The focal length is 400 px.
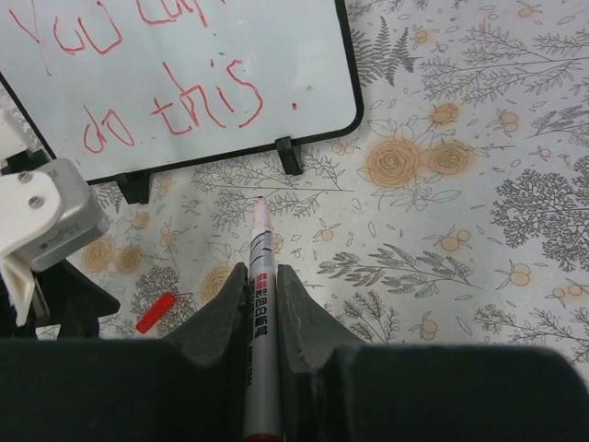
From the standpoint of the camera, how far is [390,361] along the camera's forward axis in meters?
0.03

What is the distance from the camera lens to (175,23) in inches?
10.98

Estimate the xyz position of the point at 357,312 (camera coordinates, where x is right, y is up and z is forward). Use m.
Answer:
(0.045, -0.066, 0.291)

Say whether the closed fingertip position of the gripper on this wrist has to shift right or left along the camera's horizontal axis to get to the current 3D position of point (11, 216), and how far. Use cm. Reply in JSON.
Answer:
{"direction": "left", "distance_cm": 11.2}

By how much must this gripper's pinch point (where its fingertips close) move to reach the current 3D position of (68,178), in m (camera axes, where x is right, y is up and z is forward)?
(-0.094, 0.040, 0.029)

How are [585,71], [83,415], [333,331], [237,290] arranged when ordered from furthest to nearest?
1. [585,71]
2. [237,290]
3. [333,331]
4. [83,415]

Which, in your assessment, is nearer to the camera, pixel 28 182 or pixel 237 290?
pixel 237 290

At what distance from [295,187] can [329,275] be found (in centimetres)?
8.2

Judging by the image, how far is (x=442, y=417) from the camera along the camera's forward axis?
0.03 m

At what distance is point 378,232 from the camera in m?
0.31

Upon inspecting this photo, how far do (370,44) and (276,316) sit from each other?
1.050ft

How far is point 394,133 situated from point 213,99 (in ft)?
0.48

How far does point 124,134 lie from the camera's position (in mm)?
343

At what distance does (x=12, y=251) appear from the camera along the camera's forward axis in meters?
0.17

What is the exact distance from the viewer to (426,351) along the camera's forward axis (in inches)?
1.37

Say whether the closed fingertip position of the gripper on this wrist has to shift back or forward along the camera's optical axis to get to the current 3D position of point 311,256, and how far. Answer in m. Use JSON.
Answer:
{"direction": "forward", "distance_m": 0.167}

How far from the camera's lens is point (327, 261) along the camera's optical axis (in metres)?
0.31

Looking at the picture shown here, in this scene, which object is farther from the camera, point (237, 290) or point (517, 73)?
point (517, 73)

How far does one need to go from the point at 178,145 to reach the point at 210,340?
28.9cm

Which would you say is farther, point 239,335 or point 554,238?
point 554,238

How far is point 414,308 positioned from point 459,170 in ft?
0.35

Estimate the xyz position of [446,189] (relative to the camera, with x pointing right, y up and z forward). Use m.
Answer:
(0.112, 0.023, 0.302)

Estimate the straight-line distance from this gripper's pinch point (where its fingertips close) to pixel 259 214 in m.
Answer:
0.04

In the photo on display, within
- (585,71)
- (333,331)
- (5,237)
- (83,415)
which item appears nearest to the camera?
(83,415)

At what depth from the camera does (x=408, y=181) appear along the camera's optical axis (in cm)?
31.3

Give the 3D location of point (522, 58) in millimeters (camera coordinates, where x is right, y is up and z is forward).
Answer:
(175, 125, 318)

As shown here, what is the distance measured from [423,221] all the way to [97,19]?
28.4 centimetres
